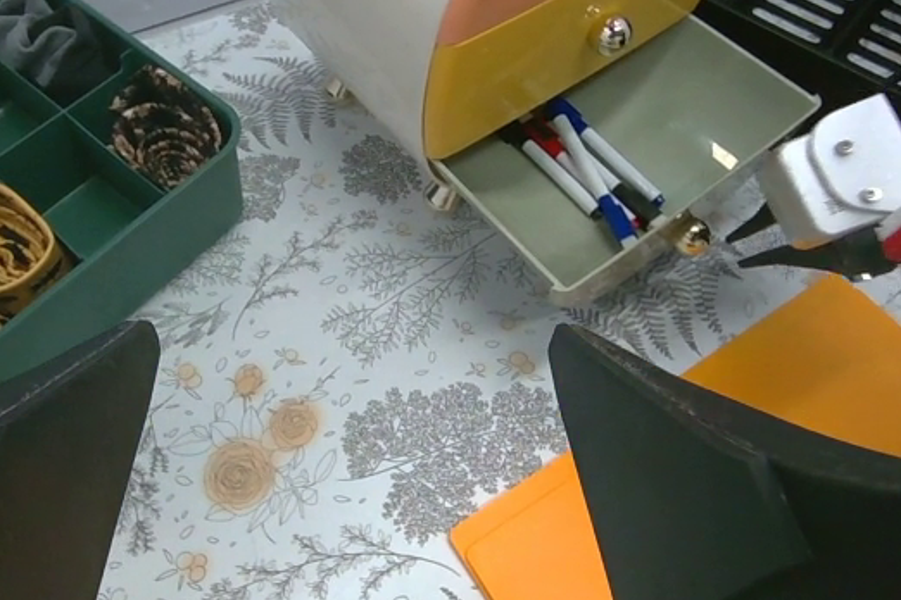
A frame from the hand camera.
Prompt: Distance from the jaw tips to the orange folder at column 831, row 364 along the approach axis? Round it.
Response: 13cm

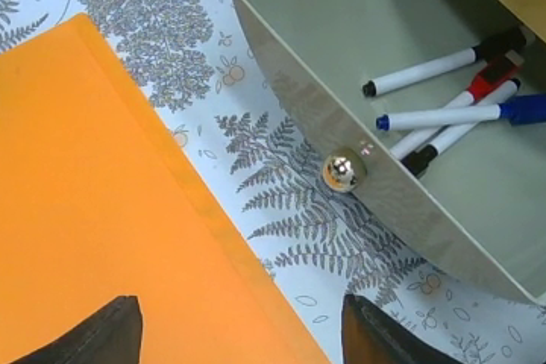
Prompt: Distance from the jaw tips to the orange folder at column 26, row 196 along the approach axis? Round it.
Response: 17cm

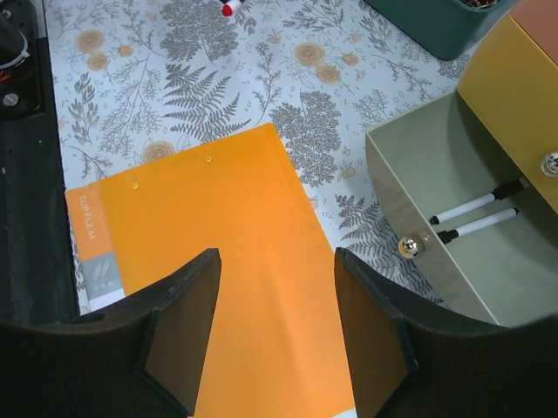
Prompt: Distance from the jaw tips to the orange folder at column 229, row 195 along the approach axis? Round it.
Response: 18cm

